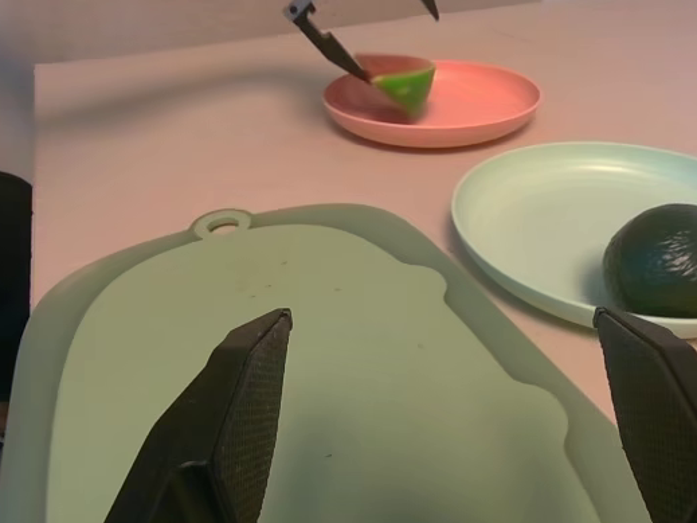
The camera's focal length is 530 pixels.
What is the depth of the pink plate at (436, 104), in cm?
42.6
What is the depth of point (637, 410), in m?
0.105
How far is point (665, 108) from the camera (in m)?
0.449
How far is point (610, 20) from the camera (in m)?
0.688
